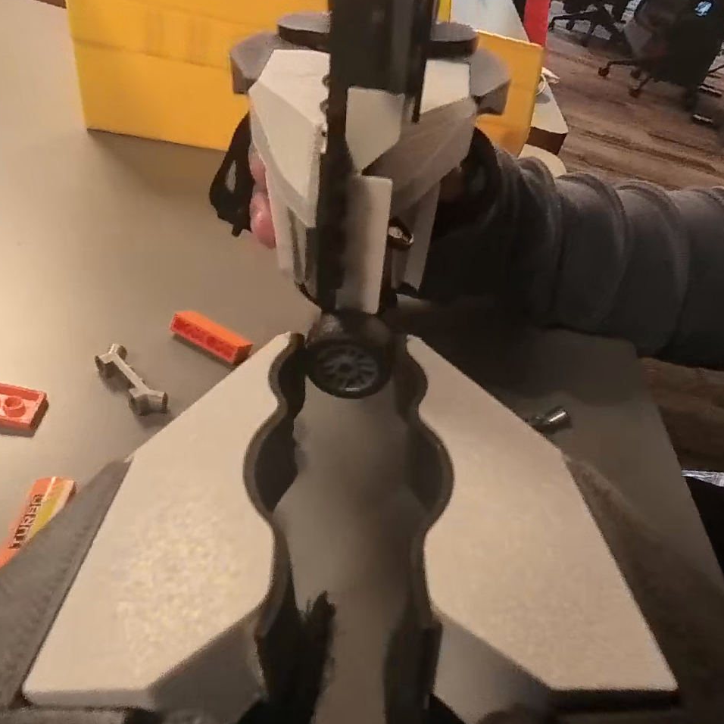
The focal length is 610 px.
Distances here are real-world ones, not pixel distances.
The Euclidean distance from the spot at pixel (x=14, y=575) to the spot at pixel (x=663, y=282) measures 13 in.
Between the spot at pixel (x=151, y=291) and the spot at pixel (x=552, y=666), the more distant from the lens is the spot at pixel (x=151, y=291).
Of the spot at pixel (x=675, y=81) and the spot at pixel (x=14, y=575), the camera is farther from the spot at pixel (x=675, y=81).
